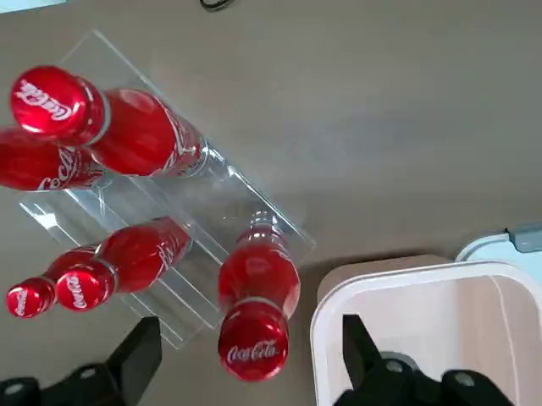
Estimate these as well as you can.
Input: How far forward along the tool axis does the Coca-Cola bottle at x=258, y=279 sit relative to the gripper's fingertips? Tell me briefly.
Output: Estimated 1.7 cm.
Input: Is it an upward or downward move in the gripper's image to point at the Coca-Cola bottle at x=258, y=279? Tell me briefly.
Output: Up, in the camera frame.
